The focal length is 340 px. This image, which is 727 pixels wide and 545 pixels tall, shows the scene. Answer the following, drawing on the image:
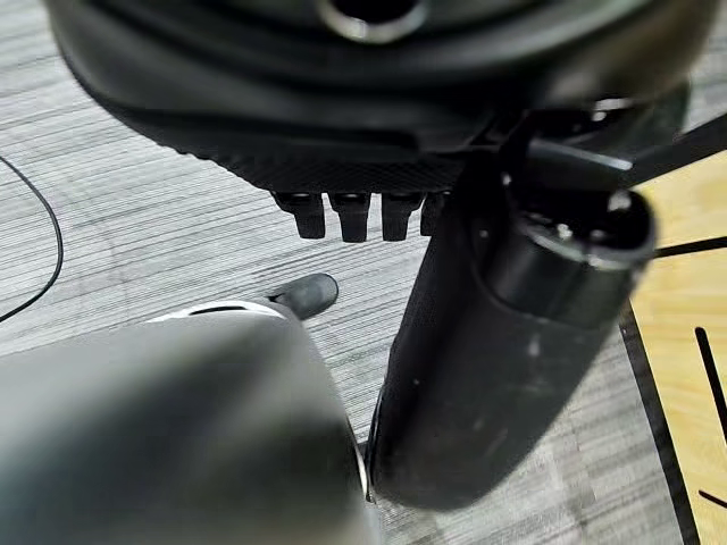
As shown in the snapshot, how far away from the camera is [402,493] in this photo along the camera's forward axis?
81mm

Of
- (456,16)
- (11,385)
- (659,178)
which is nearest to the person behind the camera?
(456,16)

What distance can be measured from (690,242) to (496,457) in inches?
22.45

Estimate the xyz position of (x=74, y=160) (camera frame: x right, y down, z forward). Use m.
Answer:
(-0.497, -0.200, 0.549)

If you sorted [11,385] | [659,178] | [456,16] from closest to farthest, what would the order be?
[456,16]
[11,385]
[659,178]

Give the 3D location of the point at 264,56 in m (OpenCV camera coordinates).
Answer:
(-0.015, -0.030, 0.044)

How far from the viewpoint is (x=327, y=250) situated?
591mm

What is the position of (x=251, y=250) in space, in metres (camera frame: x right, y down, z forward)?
(-0.218, -0.058, 0.574)

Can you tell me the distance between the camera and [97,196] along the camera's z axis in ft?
1.80

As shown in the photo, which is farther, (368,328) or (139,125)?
(368,328)

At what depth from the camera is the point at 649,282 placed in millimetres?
545

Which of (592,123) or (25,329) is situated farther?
(25,329)

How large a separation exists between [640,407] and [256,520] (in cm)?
79.9

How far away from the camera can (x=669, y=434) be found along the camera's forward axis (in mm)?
650

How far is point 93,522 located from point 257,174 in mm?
77

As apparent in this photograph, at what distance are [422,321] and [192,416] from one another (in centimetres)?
7.5

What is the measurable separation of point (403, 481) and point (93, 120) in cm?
74.8

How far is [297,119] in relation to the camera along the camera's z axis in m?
0.05

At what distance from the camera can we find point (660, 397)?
1.963 ft

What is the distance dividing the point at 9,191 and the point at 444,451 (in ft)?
2.56

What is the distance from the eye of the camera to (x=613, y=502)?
25.22 inches

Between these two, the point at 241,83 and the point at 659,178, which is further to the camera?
the point at 659,178

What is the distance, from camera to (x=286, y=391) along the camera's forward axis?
124 mm
